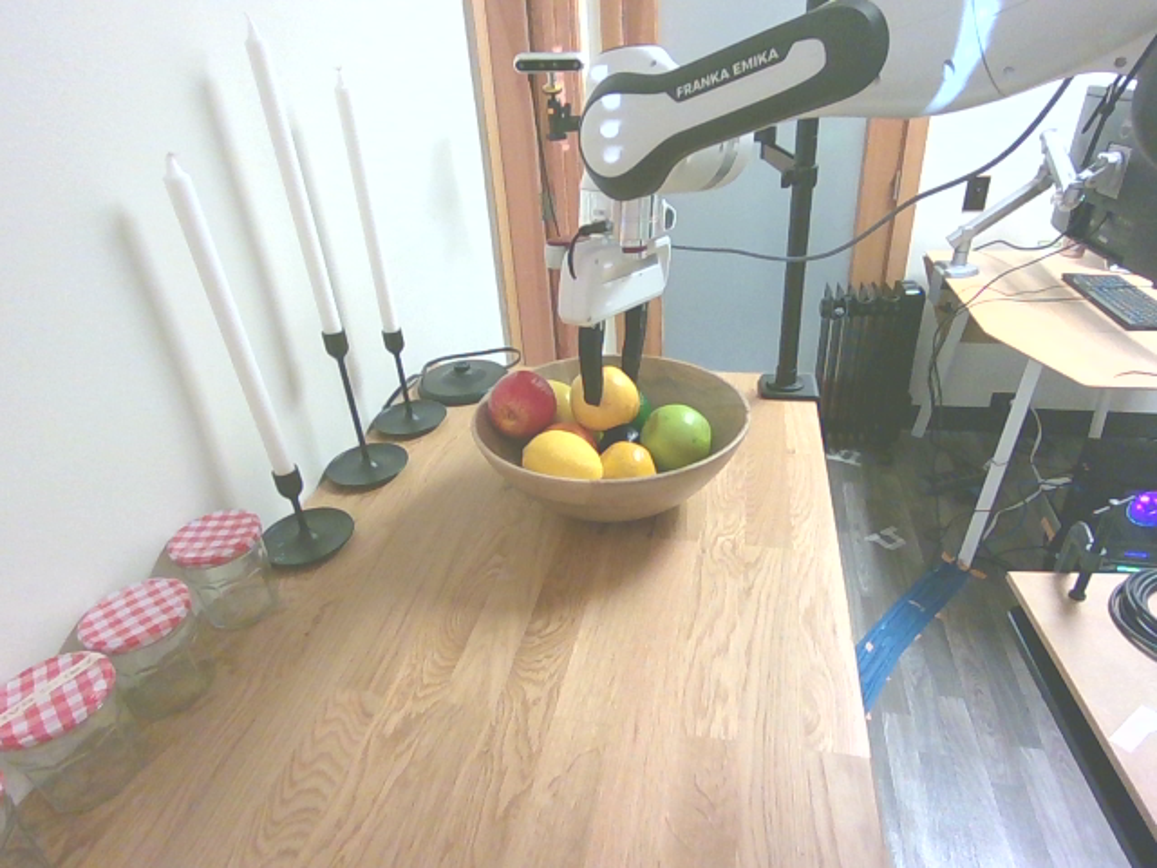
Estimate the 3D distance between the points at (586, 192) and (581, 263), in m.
0.085
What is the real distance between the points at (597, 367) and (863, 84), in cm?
37.1
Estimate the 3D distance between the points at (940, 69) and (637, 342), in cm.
42.6
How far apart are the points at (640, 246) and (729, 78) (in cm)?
25.0
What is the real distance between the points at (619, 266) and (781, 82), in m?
0.274
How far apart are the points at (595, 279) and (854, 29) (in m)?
0.306
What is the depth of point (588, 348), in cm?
76.0
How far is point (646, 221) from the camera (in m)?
0.722
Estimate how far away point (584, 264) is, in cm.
68.8
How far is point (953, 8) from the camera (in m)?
0.454
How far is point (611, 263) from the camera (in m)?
0.729
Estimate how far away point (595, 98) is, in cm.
58.5
